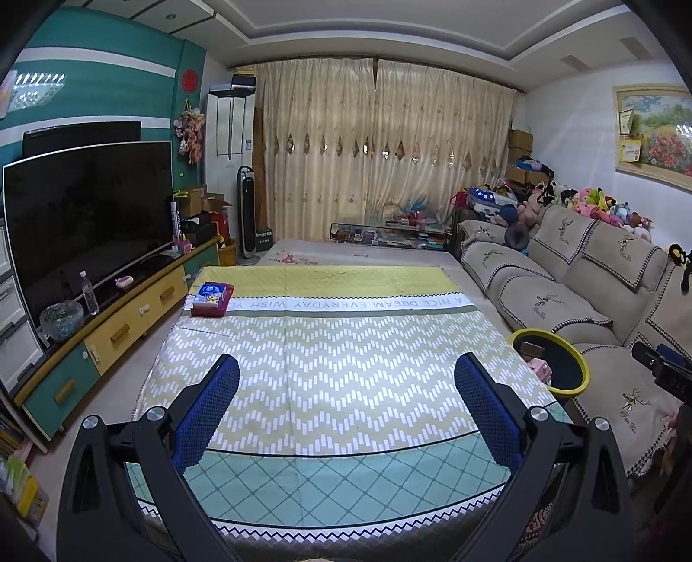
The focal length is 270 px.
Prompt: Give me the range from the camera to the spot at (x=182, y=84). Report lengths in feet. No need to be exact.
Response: 5 feet

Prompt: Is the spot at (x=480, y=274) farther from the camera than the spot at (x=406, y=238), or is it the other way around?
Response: The spot at (x=406, y=238)

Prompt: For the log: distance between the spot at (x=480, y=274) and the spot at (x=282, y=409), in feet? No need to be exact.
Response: 6 feet

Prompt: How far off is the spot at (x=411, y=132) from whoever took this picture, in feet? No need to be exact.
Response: 8 feet

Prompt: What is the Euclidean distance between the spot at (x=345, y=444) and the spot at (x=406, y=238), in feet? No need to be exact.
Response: 9 feet

